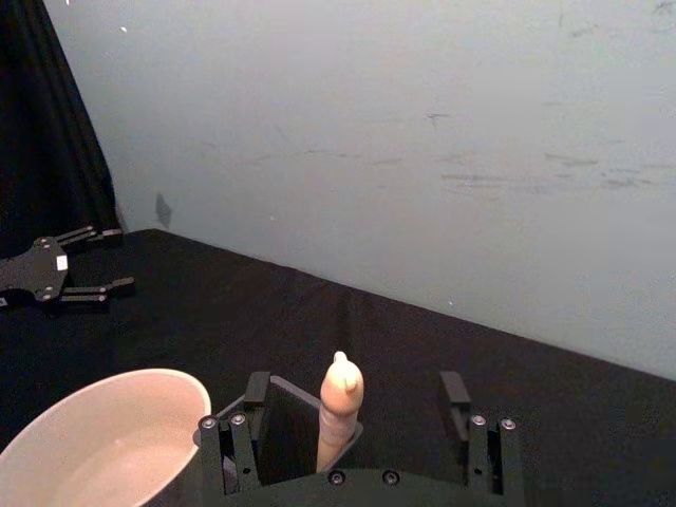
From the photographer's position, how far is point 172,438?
1.037ft

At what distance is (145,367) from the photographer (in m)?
0.44

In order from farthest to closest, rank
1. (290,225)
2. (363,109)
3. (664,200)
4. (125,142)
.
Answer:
(125,142), (290,225), (363,109), (664,200)

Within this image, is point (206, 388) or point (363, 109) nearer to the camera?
point (206, 388)

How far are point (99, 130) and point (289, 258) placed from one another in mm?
574

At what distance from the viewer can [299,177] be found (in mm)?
551

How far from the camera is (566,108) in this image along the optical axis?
32.7cm

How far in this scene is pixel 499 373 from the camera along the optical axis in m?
0.37

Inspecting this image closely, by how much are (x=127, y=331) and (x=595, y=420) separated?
500 mm

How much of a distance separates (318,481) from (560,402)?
31.0 centimetres

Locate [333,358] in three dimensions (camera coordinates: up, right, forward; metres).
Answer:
(-0.106, -0.003, 0.421)

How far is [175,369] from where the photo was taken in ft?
1.42

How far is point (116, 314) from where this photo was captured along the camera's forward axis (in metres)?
0.56

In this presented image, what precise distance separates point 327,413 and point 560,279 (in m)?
0.31

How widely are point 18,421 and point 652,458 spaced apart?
1.705 ft

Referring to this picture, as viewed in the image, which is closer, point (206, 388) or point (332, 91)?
point (206, 388)

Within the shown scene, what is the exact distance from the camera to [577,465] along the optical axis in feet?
0.94

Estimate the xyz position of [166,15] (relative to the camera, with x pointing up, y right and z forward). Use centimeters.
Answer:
(34.7, -24.6, 59.8)

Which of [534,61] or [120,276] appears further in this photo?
[120,276]

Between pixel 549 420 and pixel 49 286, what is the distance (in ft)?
1.40

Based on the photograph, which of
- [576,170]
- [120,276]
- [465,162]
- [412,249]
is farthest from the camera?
[120,276]

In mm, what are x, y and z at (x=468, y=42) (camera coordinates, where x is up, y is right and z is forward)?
(182, 114, 355)

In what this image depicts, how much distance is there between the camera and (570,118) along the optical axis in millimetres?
328
